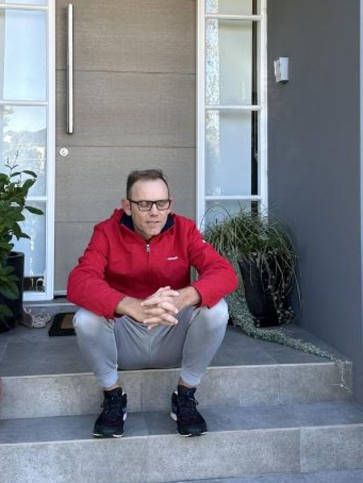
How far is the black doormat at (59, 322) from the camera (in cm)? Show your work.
Opposite edges: (48, 332), (75, 332)
Physical span ≈ 14.7 cm
Apparent span = 75 - 48 = 27 px
Focal length ≈ 590 px
Depth = focal length · physical span / apparent span = 590 · 14.7 / 27 = 321.2 cm
